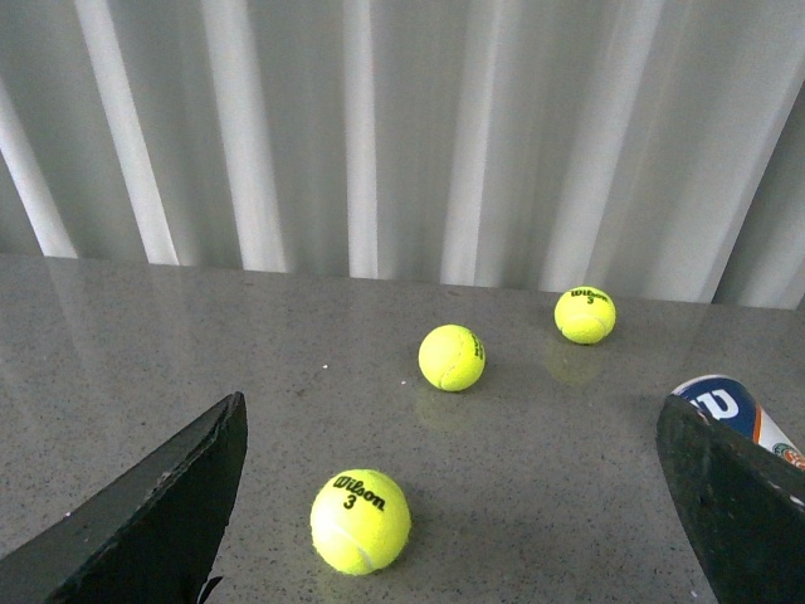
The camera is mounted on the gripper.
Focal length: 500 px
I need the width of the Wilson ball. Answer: 2.7 inches.
